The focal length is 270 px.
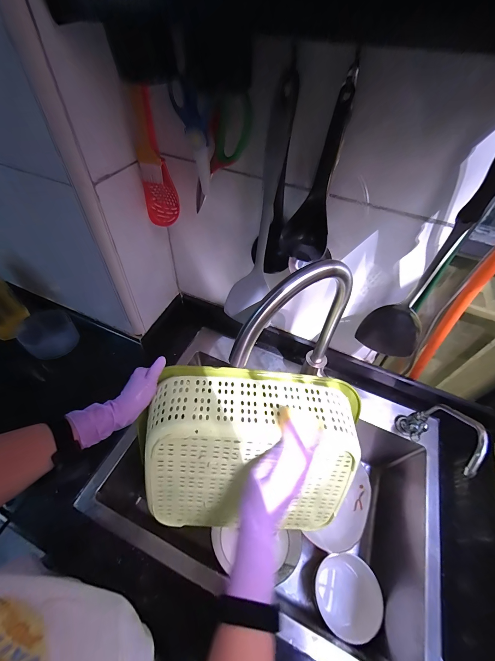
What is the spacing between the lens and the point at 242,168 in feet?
1.32

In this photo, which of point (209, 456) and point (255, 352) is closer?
point (209, 456)

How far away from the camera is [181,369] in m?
0.49

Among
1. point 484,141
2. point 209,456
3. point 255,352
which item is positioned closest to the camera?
point 484,141

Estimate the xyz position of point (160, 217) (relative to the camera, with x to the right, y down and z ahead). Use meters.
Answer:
(-0.164, -0.213, 0.506)

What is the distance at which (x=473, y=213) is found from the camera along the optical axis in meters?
0.32

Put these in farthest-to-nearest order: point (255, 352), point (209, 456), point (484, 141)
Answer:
1. point (255, 352)
2. point (209, 456)
3. point (484, 141)

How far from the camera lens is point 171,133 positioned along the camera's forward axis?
395 millimetres

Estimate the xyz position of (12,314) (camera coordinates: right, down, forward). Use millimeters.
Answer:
(-598, -40, 683)

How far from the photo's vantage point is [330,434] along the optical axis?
0.42 m

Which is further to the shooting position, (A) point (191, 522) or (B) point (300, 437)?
(A) point (191, 522)

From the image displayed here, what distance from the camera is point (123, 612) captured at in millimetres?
345

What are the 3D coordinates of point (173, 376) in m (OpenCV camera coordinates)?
(-0.131, 0.081, 0.479)

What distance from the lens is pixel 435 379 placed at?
78.1cm

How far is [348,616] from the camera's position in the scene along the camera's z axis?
50.6 cm

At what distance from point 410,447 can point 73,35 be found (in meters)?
0.86

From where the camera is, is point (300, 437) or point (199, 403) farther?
point (199, 403)

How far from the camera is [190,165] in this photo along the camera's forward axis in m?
0.46

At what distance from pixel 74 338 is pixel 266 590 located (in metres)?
0.62

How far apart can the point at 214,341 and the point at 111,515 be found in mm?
400

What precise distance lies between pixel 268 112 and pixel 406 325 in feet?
1.25

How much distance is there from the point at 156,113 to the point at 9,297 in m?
0.56

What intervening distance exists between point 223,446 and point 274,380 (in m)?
0.15
